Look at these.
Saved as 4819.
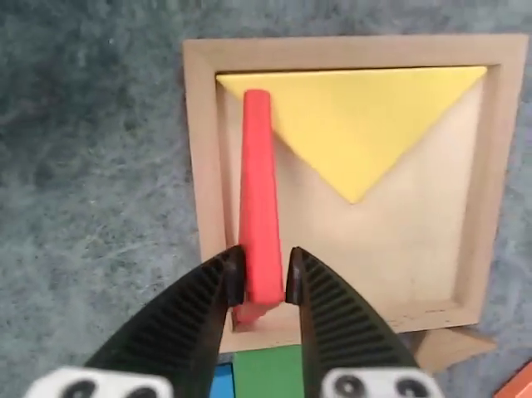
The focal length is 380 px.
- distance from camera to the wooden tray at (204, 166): 138 millimetres
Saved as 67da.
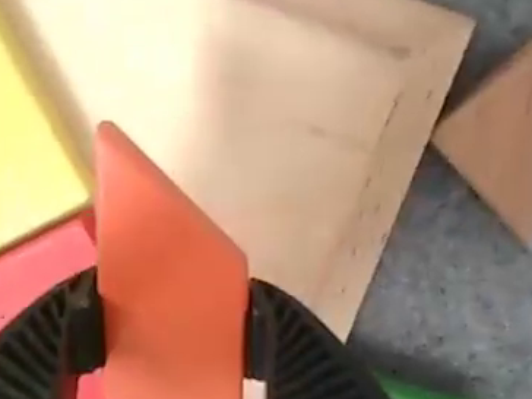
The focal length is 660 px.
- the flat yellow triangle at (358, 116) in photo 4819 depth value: 143 millimetres
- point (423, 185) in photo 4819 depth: 161 millimetres
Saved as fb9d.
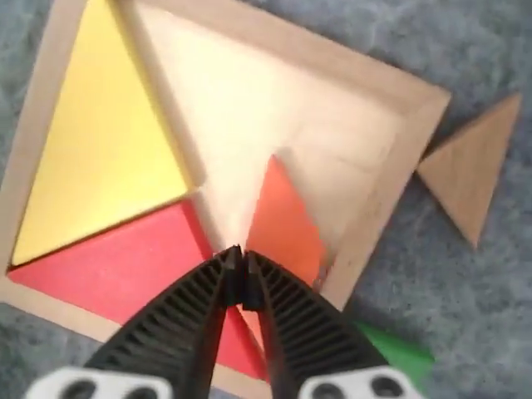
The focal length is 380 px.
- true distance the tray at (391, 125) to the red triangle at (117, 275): 104 millimetres
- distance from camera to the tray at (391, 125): 119 millimetres
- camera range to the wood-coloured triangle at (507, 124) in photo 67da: 139 millimetres
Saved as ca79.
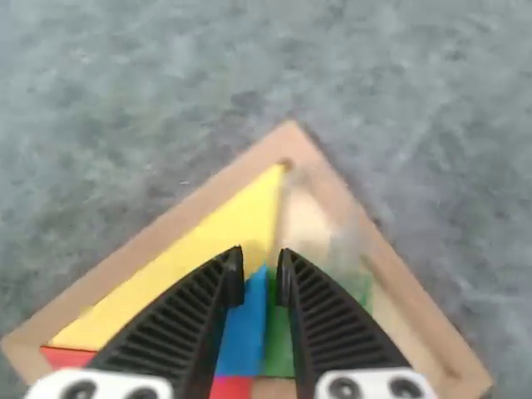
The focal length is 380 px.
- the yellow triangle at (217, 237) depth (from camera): 135 millimetres
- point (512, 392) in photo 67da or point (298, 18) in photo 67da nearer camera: point (298, 18) in photo 67da
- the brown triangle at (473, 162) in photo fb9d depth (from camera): 114 millimetres
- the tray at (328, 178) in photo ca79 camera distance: 139 millimetres
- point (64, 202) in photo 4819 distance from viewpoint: 142 millimetres
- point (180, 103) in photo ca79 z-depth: 144 millimetres
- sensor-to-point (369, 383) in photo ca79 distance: 75 millimetres
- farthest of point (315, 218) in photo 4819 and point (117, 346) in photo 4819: point (315, 218) in photo 4819
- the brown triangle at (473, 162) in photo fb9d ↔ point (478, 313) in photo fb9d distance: 55 millimetres
